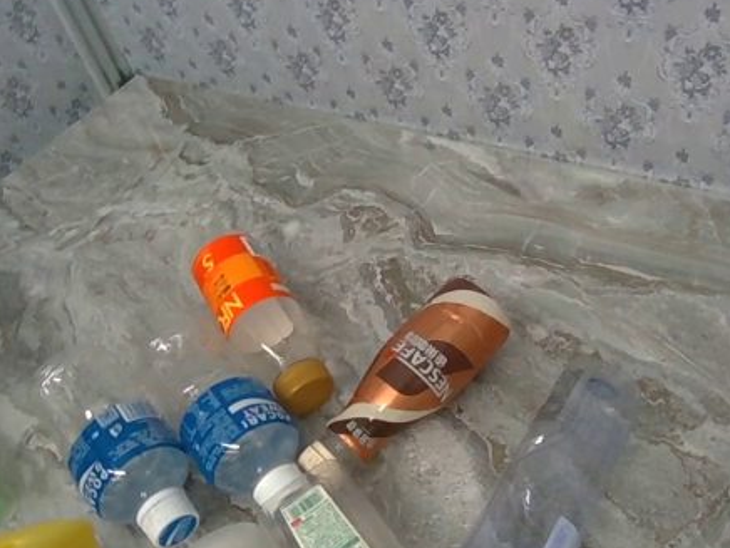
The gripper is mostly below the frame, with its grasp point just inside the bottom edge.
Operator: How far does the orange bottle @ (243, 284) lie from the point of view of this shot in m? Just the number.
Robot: 0.476
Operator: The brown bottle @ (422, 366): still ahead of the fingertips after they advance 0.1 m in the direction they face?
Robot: yep
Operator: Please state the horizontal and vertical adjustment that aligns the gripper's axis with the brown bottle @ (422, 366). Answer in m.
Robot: right by 0.004, then down by 0.146
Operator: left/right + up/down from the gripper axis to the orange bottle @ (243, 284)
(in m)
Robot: left by 0.125, then down by 0.122
